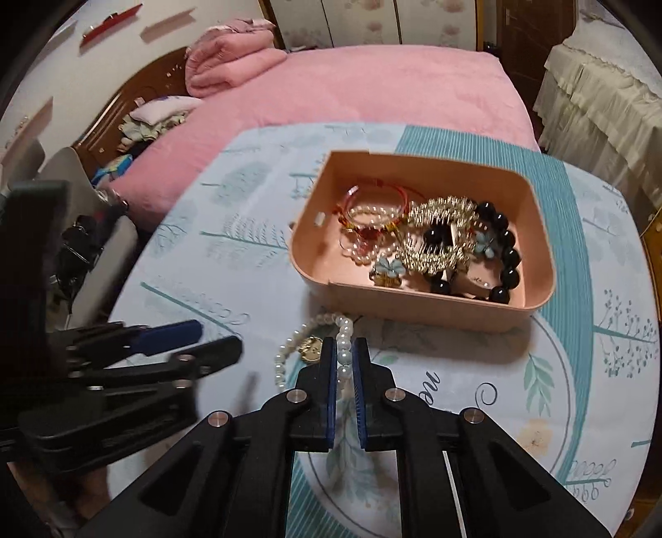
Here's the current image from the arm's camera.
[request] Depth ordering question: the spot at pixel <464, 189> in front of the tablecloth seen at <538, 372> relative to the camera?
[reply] No.
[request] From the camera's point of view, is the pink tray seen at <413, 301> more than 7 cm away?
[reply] Yes.
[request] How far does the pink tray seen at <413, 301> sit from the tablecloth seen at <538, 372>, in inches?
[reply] 4.5
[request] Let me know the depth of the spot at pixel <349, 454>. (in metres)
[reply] 0.138
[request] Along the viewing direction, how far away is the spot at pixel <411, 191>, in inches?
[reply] 8.5
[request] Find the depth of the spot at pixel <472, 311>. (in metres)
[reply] 0.131
